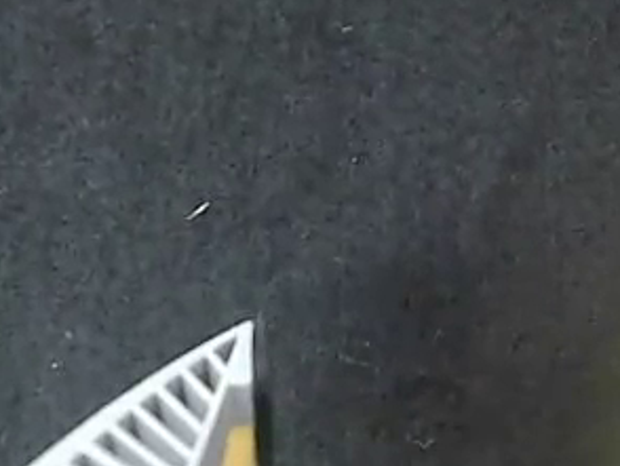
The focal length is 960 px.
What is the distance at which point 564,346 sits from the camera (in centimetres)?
15.8

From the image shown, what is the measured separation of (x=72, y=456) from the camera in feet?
0.33

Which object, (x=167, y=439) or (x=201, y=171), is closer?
(x=167, y=439)

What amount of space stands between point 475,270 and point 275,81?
0.05 m

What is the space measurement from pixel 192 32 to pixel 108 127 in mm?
23

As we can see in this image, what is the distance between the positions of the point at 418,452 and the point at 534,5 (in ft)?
0.26

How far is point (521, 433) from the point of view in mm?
156

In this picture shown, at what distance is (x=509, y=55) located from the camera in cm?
16.8

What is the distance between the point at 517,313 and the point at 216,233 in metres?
0.05

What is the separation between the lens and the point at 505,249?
0.530 ft

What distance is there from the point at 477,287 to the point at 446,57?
0.04 metres

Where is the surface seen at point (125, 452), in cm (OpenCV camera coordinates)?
(-2.0, 2.3, 10.4)

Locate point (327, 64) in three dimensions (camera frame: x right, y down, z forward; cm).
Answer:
(0.3, -3.0, 17.1)

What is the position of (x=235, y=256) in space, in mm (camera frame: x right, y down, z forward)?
(-13, 4, 165)

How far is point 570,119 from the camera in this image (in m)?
0.17

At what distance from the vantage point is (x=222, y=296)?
6.47 inches

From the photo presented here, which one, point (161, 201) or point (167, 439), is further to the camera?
point (161, 201)

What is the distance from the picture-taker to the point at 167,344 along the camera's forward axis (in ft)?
0.54

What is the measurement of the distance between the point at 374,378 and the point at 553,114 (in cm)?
5.5

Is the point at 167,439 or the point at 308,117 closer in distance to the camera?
the point at 167,439

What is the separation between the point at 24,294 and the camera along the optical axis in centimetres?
16.8
